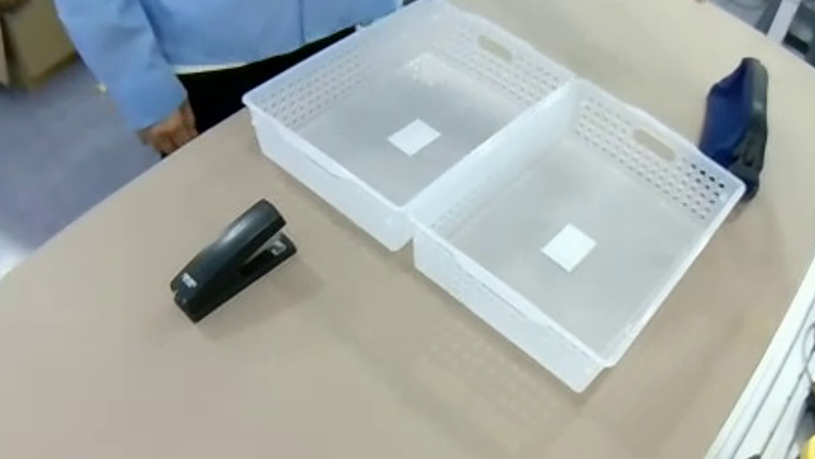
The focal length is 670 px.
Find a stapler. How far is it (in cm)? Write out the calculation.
Pixel: (236, 255)
Endpoints: (175, 303), (285, 220)
Apparent size = sqrt((285 - 175)^2 + (303 - 220)^2) = 138 px
Physical size ≈ 11.9 cm
Distance = focal length * physical size / apparent size = 670 * 11.9 / 138 = 57.8 cm
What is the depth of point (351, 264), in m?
0.62
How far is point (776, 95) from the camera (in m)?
0.83
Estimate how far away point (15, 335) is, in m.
0.56
